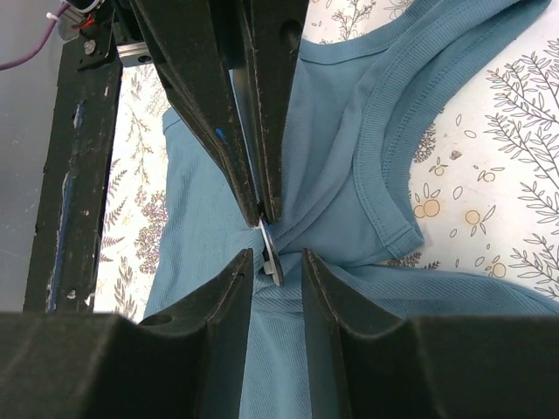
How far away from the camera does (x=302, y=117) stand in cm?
24.2

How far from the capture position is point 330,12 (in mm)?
280

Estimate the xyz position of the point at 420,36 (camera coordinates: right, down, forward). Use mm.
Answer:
(95, -119, 229)

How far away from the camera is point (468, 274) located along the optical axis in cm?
19.6

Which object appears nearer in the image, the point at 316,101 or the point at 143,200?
the point at 316,101

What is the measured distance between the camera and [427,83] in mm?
226

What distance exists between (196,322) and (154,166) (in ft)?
0.99

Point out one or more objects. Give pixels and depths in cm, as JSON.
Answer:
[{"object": "brooch", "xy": [271, 249], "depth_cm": 15.3}]

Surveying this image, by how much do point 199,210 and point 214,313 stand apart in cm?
23.2

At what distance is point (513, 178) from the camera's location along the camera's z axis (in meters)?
0.20

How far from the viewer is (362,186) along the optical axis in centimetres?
22.6

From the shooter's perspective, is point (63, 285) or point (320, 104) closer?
point (320, 104)

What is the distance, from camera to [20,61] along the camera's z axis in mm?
511

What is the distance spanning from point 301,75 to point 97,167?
0.888ft

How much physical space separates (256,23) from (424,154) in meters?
0.16

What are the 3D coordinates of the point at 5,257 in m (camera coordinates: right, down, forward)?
(-0.364, 0.059, 0.450)

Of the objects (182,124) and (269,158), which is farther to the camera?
(182,124)

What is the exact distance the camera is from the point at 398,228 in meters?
0.21
